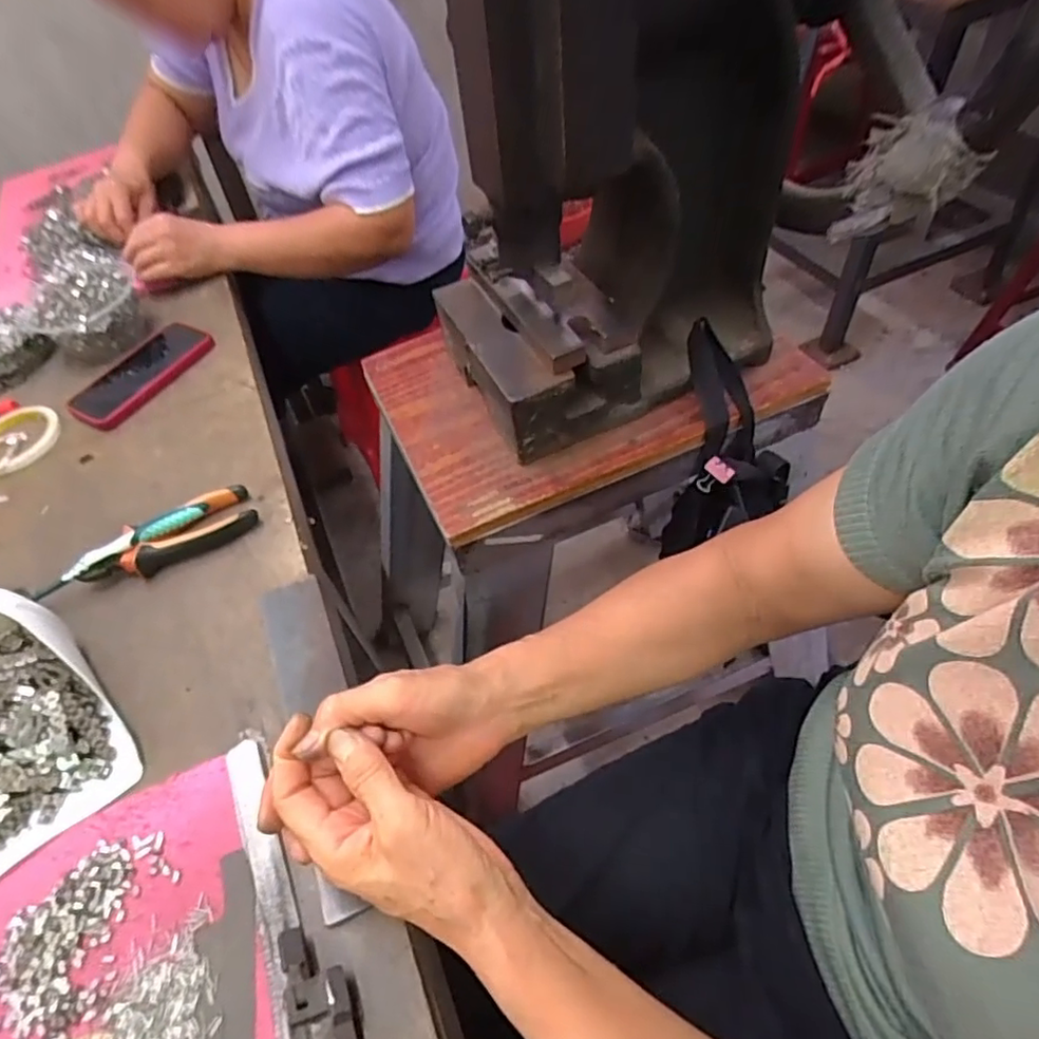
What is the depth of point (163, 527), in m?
0.544
